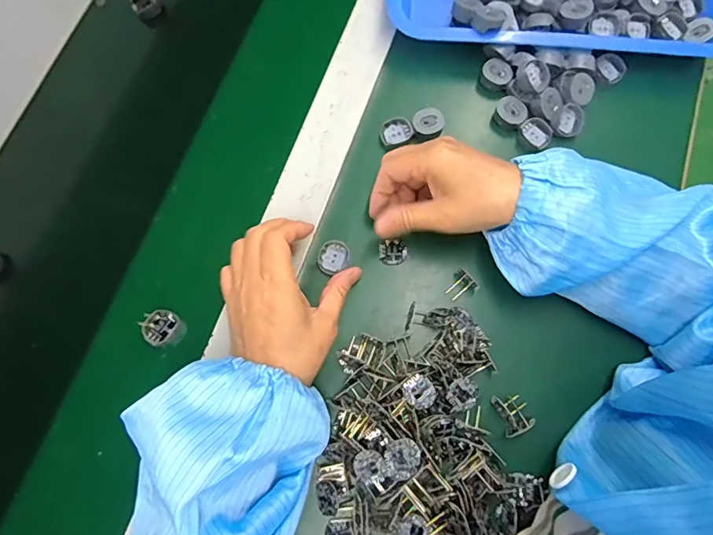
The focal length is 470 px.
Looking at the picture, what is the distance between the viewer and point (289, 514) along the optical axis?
0.310 m

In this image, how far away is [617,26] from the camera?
42.9 centimetres

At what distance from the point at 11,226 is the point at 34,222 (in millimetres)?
28

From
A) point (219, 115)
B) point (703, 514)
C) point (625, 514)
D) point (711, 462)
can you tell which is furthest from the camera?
point (219, 115)

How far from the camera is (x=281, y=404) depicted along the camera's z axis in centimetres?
30.3

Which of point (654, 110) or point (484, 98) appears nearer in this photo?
point (484, 98)

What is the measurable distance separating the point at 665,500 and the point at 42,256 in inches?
27.94

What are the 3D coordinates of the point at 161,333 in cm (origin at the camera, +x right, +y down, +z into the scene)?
(-16.1, 5.5, 39.1)

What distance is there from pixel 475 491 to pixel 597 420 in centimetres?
11.0

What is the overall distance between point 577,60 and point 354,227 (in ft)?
0.844

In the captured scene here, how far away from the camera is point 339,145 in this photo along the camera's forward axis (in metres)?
0.430

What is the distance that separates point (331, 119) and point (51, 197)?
44.4 cm

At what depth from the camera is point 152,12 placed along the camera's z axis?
18.84 inches

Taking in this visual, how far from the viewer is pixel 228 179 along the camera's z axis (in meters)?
0.468

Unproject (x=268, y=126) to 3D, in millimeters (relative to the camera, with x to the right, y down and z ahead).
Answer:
(-94, -152, 500)

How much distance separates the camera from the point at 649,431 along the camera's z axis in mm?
302

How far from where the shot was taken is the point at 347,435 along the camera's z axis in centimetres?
34.7

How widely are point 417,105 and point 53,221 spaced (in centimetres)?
51.9

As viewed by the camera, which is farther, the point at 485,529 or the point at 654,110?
the point at 654,110

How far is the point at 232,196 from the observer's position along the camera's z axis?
1.544ft

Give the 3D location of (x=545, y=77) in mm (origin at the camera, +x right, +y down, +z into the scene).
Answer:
(168, -169, 408)

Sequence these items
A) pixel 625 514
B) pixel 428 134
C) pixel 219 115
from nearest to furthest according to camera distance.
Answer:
1. pixel 625 514
2. pixel 428 134
3. pixel 219 115
